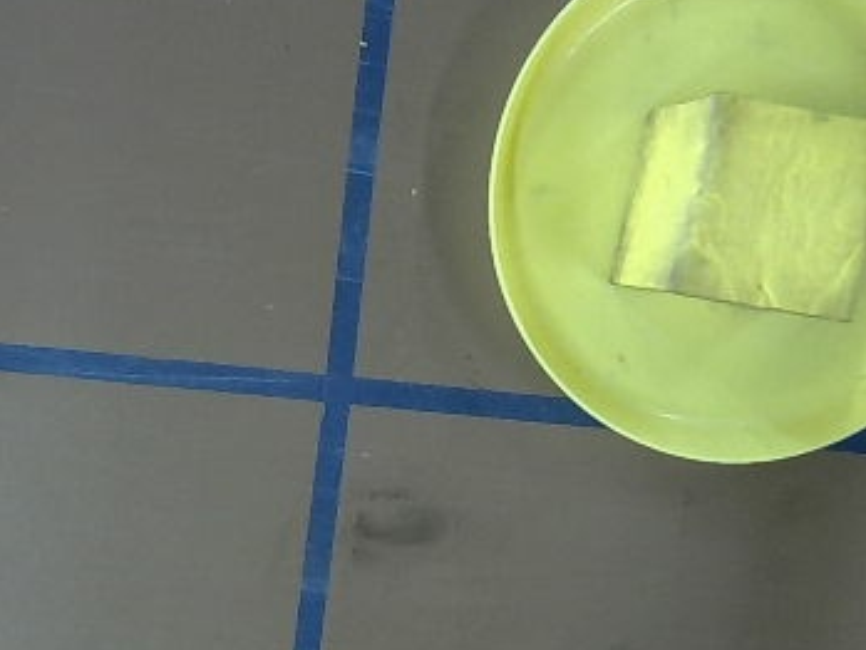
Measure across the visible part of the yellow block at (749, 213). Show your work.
Real size ≈ 6.0 cm
Edges: (733, 300), (770, 103)
Apparent size = √((770 - 733)² + (300 - 103)²) = 200 px
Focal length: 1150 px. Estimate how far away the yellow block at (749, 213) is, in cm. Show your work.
Depth = focal length × real size / apparent size = 1150 × 6.0 / 200 = 34.5 cm
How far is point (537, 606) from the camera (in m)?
0.43
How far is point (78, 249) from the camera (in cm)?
39.6
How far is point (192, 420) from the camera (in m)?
0.41
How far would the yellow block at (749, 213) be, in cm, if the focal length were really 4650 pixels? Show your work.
Depth = focal length × real size / apparent size = 4650 × 6.0 / 200 = 139.5 cm
